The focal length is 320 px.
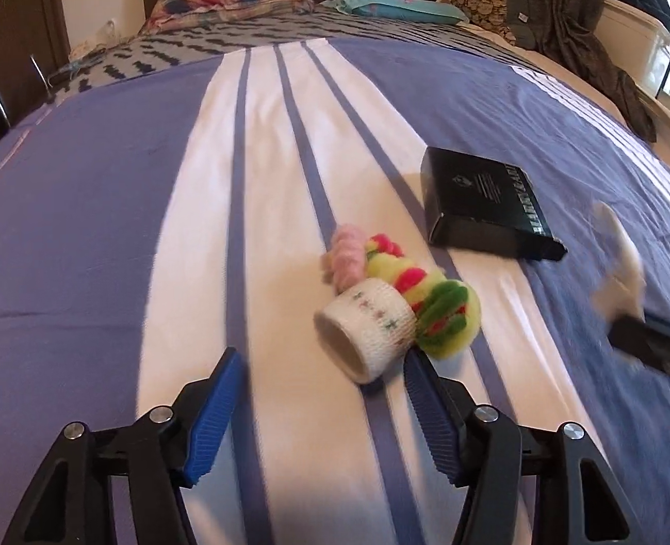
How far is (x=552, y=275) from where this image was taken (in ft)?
0.519

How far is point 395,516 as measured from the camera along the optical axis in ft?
0.290

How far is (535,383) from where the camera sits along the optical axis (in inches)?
4.68

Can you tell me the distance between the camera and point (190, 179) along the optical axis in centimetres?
20.7

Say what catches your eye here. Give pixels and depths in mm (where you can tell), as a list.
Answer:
- black box (481, 202): 157 mm
- bag (517, 3)

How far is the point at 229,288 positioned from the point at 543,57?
1.403 meters

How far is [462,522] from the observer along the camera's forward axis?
0.148 ft

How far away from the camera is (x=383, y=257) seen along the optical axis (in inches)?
5.19

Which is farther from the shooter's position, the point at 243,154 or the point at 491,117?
the point at 491,117

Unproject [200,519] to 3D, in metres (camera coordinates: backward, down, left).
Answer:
(-0.082, 0.090, 0.048)

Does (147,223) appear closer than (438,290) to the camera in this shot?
No

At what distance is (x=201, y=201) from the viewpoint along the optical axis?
0.627ft

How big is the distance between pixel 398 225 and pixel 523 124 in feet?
0.904

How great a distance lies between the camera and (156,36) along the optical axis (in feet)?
2.577

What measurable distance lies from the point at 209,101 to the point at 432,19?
1.195 meters

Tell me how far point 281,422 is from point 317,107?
0.277 m

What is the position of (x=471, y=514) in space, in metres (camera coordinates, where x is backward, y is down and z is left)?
(-0.043, 0.046, -0.026)

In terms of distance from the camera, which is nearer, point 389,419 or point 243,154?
point 389,419
